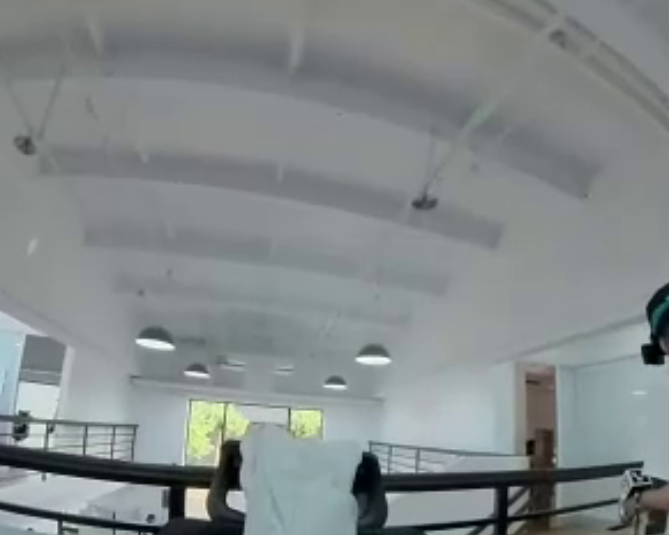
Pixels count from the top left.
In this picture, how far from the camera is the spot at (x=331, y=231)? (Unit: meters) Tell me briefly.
Close to 4.61 meters.
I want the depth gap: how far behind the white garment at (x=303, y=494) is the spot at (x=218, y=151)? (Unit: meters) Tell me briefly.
Around 3.21 meters, I think.
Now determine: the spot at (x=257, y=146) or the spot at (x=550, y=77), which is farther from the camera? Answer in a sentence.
The spot at (x=257, y=146) is farther.
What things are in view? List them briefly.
Ceiling, dome lamps, railings, pale cloth, black chair-like object, windows, doorway, walls
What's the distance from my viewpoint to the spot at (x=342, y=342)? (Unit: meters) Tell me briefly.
Depth: 6.87 meters.
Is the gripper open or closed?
I can't tell, because no gripper fingers or jaws are clearly visible in the photo.
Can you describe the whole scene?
This is a wide-angle, upward-tilted view of a bright, open indoor space with a high white ceiling and hanging dome lamps. Dark railings run across the lower part, and a pale cloth hangs over something black in front of them. Windows in the background show green foliage, and part of a person or equipment is visible at the right edge.
